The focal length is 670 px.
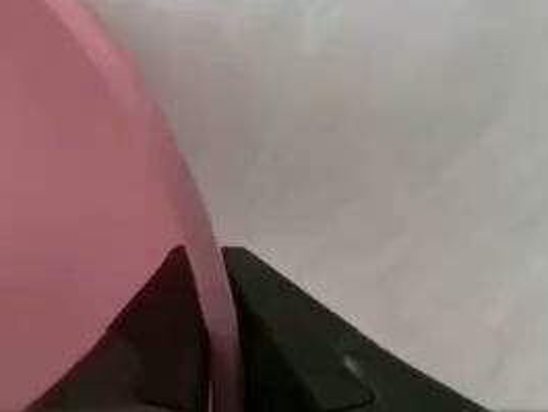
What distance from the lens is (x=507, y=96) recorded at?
169 mm

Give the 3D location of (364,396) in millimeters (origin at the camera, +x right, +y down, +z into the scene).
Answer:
(8, 17, 64)

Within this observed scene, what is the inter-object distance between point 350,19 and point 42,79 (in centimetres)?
8.2

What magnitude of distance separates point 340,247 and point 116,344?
108mm

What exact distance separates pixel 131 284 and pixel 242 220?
6.1 centimetres

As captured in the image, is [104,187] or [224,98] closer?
[104,187]

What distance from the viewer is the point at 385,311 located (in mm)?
179

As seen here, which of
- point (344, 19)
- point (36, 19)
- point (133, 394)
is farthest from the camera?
point (344, 19)

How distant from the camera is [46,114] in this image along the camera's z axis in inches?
4.31

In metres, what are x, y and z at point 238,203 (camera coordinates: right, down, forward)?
(-0.009, -0.001, 0.170)

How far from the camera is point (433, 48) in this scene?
0.540 feet

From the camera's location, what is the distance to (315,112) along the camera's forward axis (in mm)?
165

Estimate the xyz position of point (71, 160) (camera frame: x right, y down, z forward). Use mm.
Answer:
(-35, -8, 111)

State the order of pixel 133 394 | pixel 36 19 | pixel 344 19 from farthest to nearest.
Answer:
pixel 344 19, pixel 36 19, pixel 133 394

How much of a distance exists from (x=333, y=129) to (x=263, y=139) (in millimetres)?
17

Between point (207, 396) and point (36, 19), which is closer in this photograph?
point (207, 396)

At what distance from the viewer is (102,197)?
0.11 m

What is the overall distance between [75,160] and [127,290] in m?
0.02

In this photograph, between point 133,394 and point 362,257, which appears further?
point 362,257

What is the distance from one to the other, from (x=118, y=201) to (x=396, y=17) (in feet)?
0.29

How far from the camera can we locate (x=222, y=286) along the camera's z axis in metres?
0.09

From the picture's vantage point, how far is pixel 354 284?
177 millimetres

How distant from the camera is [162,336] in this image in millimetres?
73
